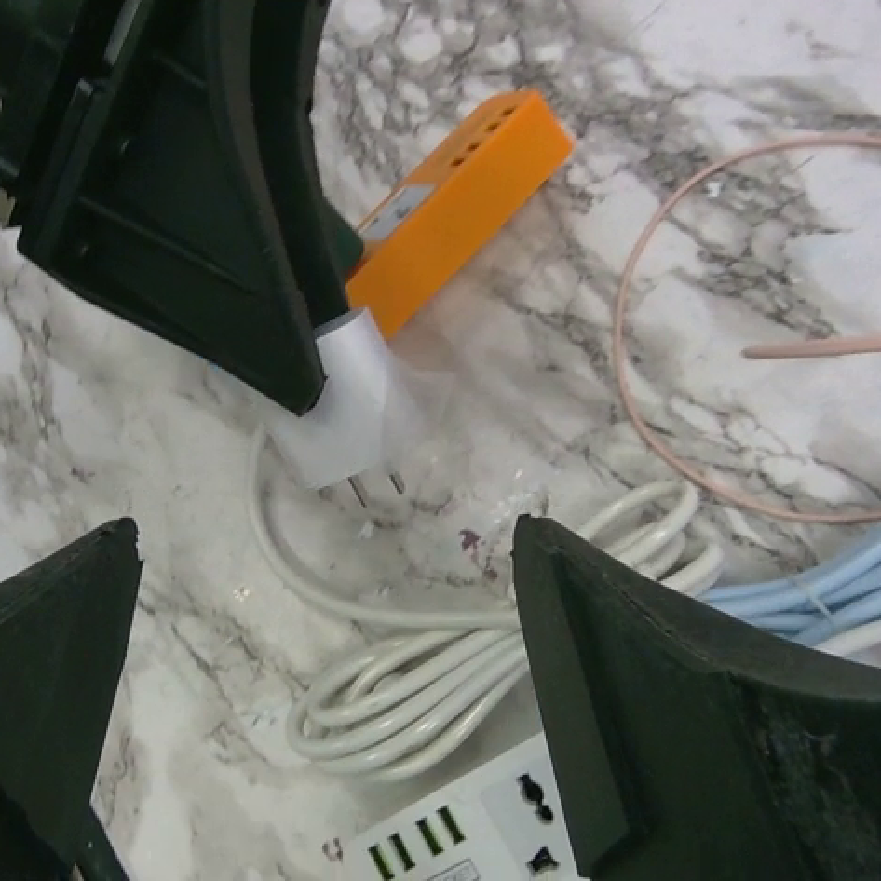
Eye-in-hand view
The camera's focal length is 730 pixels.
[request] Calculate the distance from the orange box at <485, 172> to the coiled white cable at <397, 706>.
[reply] 22.0 cm
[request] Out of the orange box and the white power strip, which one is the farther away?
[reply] the orange box
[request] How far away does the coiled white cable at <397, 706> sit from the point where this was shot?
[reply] 27.3 cm
